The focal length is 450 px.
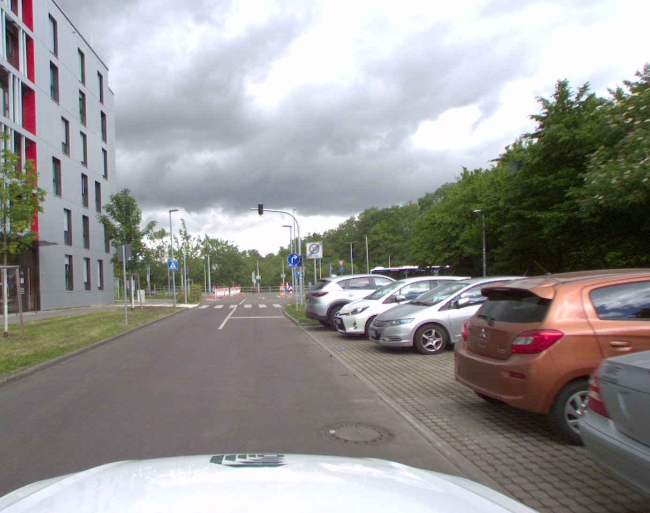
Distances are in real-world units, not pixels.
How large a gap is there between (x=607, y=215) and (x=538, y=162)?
255 centimetres

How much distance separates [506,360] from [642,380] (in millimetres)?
1835

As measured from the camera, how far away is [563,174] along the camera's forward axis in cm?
1649

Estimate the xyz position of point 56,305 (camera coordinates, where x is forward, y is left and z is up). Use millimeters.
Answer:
(23569, 15444, -2710)

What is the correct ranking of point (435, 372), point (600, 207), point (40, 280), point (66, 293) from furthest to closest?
point (66, 293) > point (40, 280) > point (600, 207) > point (435, 372)

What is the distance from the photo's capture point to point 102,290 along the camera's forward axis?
101 ft

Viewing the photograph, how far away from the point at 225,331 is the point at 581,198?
11.1 metres

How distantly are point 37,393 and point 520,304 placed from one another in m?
6.15

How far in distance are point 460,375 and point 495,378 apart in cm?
65

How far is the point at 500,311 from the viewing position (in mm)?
5052

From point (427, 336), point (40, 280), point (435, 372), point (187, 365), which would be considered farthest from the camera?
point (40, 280)

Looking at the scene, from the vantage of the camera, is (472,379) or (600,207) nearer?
(472,379)

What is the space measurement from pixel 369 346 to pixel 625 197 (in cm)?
747

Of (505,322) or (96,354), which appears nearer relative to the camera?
(505,322)

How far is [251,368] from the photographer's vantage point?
26.1ft

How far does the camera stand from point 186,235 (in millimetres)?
38583

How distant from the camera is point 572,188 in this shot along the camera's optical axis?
48.4 ft

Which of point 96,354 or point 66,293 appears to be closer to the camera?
point 96,354

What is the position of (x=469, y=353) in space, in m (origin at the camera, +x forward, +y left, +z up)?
(5.19, -1.48, -1.03)

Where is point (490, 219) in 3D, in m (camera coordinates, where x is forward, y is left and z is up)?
(20.02, -6.36, 1.42)

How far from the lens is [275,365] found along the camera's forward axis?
8.28 m

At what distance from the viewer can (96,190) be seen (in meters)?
31.2

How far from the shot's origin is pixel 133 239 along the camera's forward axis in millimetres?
22123
